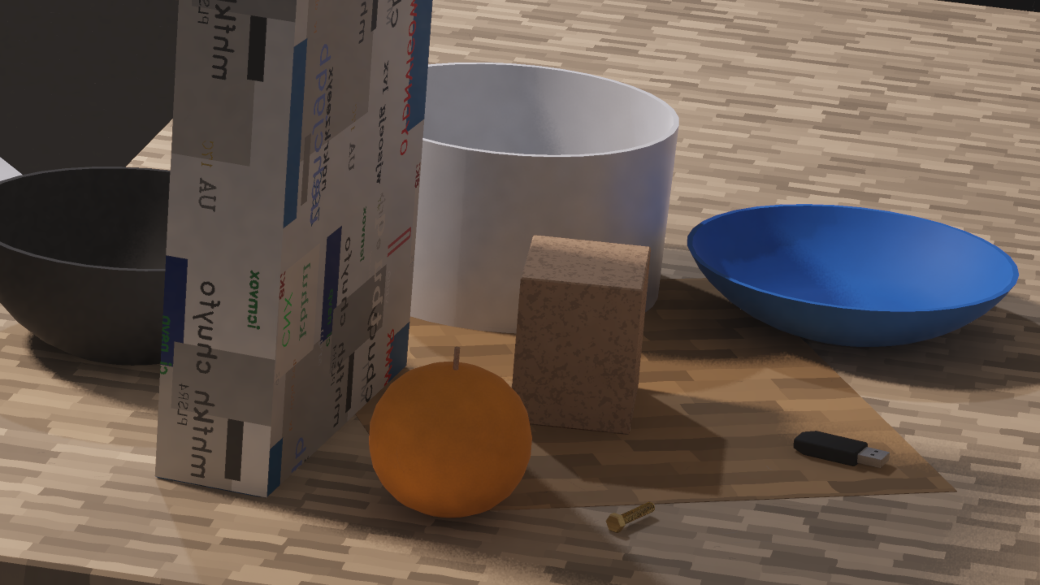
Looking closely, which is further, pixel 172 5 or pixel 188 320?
pixel 172 5

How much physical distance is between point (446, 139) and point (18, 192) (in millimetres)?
265

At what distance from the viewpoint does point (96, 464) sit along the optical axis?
177.5 cm

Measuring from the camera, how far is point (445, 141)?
211.4 cm

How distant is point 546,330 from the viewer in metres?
1.848

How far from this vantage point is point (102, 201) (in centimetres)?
198.5

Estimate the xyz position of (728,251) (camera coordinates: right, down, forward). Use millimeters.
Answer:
(110, -22, 2072)

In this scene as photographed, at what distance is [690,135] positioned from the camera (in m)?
2.348

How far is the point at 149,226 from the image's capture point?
1987mm

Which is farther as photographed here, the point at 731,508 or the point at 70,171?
the point at 70,171

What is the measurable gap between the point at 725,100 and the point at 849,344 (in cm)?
46.1

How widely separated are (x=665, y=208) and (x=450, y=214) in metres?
0.125

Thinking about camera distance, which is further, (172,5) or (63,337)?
(172,5)

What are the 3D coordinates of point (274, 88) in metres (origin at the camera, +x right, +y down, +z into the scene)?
(-0.106, -0.088, 1.691)

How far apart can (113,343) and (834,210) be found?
0.444 m

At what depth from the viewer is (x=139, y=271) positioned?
6.025ft

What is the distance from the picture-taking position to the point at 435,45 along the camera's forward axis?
8.191 ft
